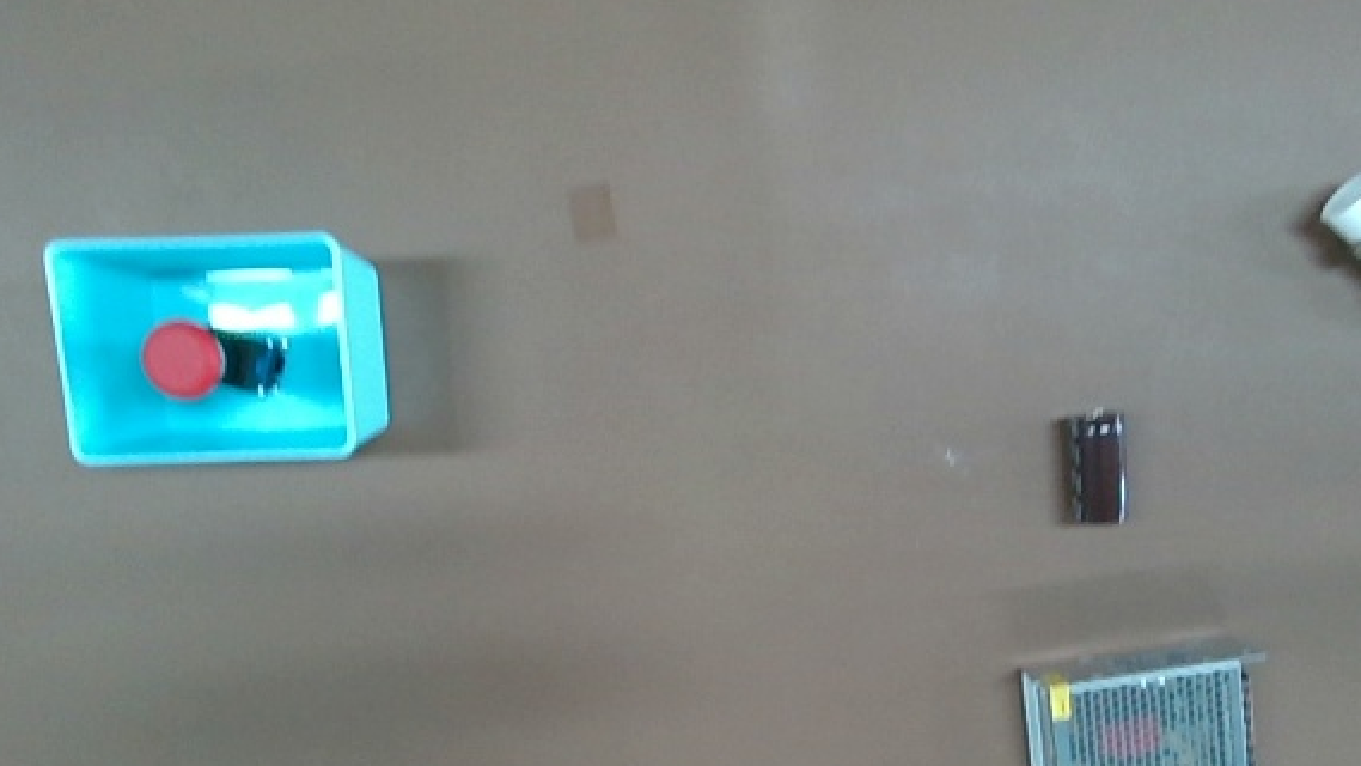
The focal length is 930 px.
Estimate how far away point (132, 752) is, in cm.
56.8
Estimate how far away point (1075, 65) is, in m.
0.505
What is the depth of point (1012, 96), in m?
0.508
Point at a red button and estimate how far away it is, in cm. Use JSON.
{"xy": [180, 357], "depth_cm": 44.8}
